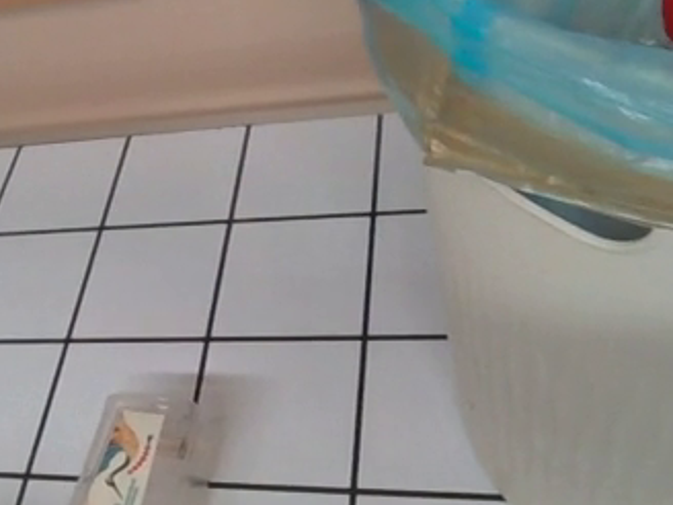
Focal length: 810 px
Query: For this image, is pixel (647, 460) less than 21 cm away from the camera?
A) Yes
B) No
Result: B) No
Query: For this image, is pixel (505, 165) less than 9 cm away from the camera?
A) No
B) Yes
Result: A) No
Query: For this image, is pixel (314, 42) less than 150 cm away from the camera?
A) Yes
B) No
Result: A) Yes
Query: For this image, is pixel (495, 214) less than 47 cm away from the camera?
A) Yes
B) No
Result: A) Yes
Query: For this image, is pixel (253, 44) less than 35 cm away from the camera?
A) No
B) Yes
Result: A) No
